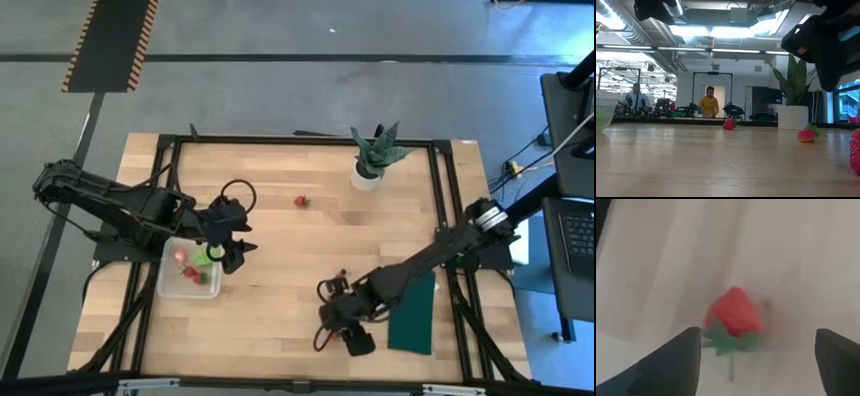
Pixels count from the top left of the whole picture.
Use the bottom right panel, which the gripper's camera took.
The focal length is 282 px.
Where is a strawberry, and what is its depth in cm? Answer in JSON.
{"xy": [734, 312], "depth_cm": 16.9}
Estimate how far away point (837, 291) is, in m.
0.172
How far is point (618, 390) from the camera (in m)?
0.061
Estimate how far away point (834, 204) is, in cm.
17.3
